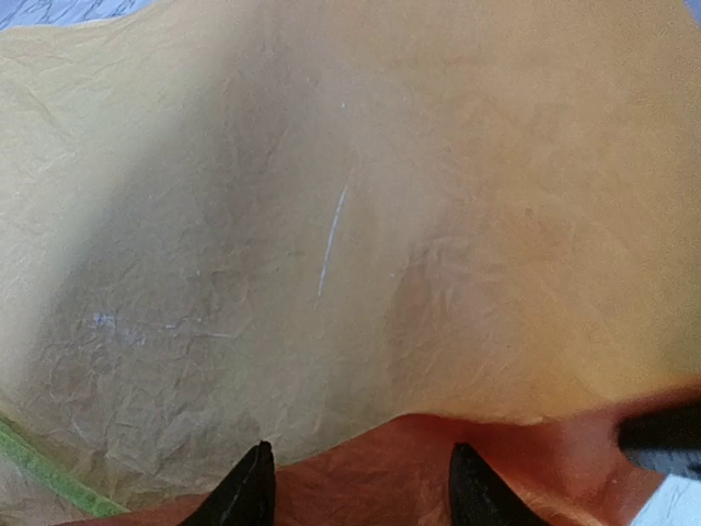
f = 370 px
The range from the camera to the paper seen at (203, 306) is 116 mm.
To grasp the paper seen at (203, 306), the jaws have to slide left.
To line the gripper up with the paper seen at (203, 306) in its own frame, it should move 53 mm to the left and 28 mm up.
